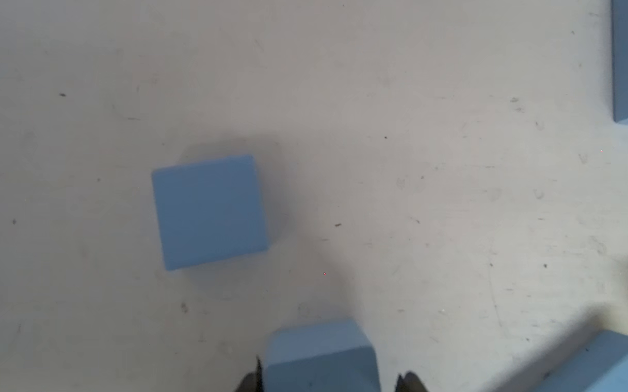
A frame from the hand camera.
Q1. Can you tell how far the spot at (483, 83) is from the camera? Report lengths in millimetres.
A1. About 131 mm.

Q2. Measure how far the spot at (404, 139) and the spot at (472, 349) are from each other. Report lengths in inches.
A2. About 2.9 in, straight-line.

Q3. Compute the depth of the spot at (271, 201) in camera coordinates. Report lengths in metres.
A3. It's 0.122 m away.

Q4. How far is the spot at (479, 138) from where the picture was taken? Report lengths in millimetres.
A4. Estimated at 129 mm.

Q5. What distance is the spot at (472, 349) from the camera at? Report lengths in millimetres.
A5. The camera is 122 mm from the spot at (472, 349).

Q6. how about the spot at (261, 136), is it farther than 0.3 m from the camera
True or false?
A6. False.

